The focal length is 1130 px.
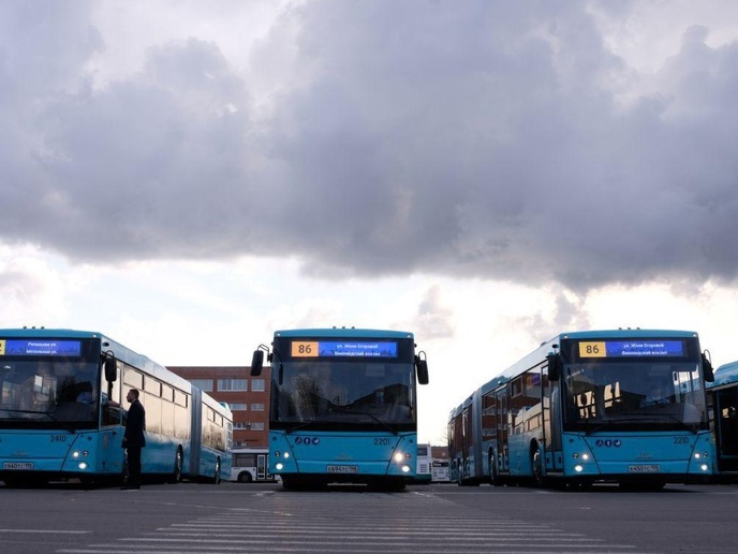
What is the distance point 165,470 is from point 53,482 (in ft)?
9.21

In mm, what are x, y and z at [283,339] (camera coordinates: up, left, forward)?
(-1234, 1677, 22192)

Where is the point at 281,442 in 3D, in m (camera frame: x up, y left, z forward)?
(-3.13, 1.65, 21.30)

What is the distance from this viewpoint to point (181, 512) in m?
12.9

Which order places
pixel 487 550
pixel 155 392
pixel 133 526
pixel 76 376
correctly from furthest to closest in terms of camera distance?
pixel 155 392
pixel 76 376
pixel 133 526
pixel 487 550

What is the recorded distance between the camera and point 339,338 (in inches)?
878

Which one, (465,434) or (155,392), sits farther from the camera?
(465,434)

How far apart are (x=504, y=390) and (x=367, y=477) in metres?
8.44

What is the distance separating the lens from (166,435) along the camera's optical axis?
2872cm

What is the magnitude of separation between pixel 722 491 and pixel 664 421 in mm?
3424

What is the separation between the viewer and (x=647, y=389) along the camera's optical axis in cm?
2179

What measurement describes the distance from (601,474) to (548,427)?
2.02 m

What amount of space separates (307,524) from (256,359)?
10.6 metres

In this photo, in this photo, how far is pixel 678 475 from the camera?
70.6 ft

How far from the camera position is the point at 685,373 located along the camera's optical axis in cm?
2194

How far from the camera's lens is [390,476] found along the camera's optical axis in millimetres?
21448

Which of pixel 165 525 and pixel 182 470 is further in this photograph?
pixel 182 470

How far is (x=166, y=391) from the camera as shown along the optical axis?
95.3 ft

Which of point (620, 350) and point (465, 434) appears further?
point (465, 434)

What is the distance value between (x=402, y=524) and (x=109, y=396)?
499 inches

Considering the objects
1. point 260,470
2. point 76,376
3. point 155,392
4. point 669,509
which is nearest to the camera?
point 669,509

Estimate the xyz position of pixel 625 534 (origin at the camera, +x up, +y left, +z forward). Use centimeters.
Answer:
(-227, -227, 1003)

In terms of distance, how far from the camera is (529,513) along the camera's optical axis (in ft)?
44.8
